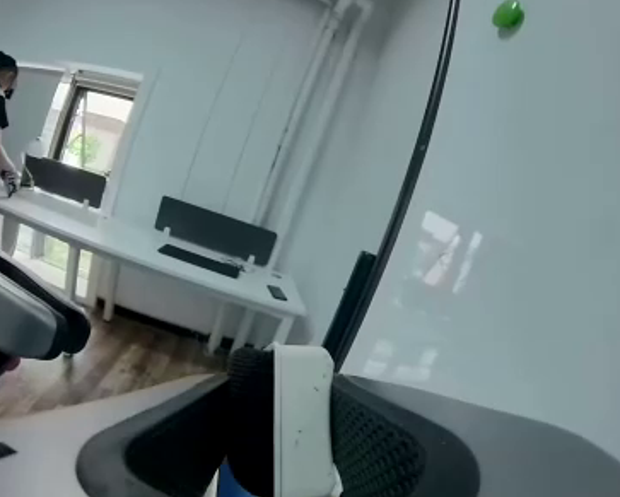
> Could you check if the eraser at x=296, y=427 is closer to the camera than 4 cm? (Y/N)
N
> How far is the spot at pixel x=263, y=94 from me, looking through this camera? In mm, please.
1623 mm from the camera.
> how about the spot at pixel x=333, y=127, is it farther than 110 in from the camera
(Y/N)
N
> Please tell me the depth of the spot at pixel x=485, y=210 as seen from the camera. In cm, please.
About 14.5 cm from the camera.
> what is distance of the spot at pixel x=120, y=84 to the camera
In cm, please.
Approximately 147.5 cm.
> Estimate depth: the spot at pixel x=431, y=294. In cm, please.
Around 17.1 cm.
